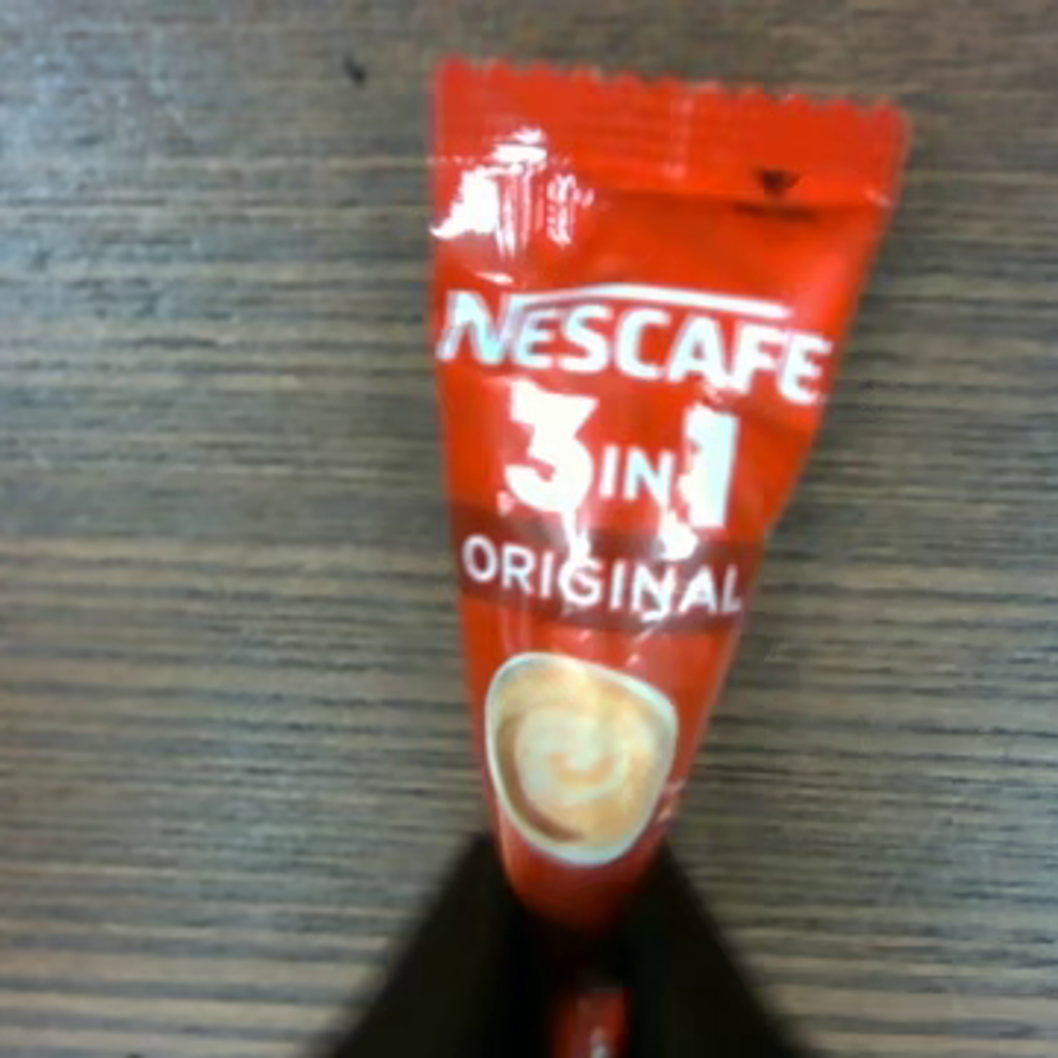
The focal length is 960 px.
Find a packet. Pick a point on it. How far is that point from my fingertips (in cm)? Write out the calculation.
Where the fingertips would meet: at (565, 876), depth ≈ 9.5 cm
Packet: at (665, 210), depth ≈ 7.1 cm
Forward = object depth - fingertip depth = 7.1 - 9.5 = -2.4 cm
Right of the fingertips ≈ 0.8 cm
Down from the fingertips ≈ -5.9 cm
Total distance = sqrt(forward^2 + right^2 + down^2) = sqrt((-2.4)^2 + 0.8^2 + (-5.9)^2) = 6.4 cm
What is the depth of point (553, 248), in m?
0.072
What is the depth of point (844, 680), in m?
0.090
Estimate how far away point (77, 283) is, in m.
0.084
